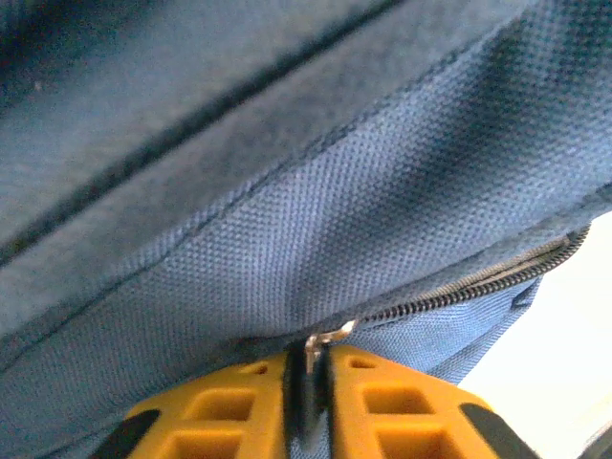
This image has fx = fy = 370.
distance from camera to the surface at (x=278, y=426):
2.5 in
the surface at (x=416, y=148) z-depth:
2.5 in
proximity winner the surface at (x=427, y=317) vs the surface at (x=470, y=195):
The surface at (x=470, y=195)
d(the surface at (x=358, y=434), the surface at (x=427, y=317)):
1.7 in
distance from the surface at (x=470, y=195) to the surface at (x=416, y=148):
0.5 in
estimated depth of the surface at (x=283, y=421):
2.9 in
